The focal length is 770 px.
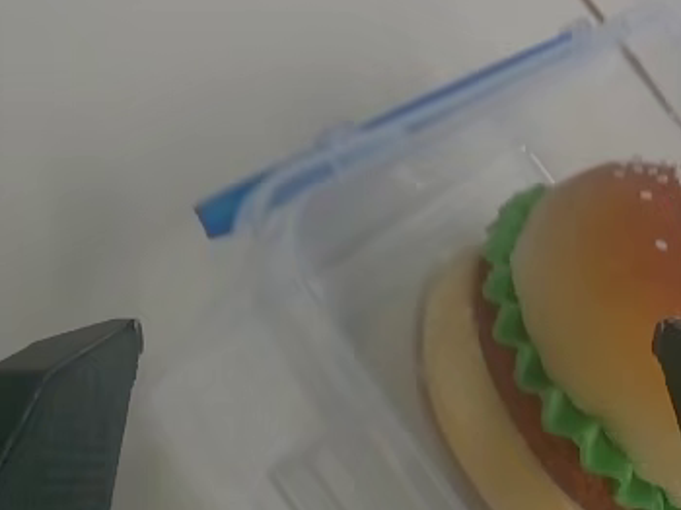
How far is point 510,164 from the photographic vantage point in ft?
0.771

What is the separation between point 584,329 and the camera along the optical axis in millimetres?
160

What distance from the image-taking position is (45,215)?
0.147 meters

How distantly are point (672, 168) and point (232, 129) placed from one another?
0.338ft

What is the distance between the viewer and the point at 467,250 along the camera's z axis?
0.198 meters

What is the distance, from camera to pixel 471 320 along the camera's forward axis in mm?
180

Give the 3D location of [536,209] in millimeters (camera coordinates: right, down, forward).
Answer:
(47, -11, 183)

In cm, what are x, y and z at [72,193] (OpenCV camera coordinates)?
(-5.2, -1.2, 15.1)

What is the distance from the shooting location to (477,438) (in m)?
0.170

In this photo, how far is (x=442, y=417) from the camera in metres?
0.174

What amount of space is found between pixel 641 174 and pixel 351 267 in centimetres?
7.0

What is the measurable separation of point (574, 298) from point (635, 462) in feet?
0.119

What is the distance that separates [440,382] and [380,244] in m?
0.038

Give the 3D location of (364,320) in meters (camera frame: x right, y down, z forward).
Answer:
(0.006, 0.015, 0.177)

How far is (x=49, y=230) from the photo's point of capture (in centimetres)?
14.6

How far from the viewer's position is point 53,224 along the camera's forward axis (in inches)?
5.76
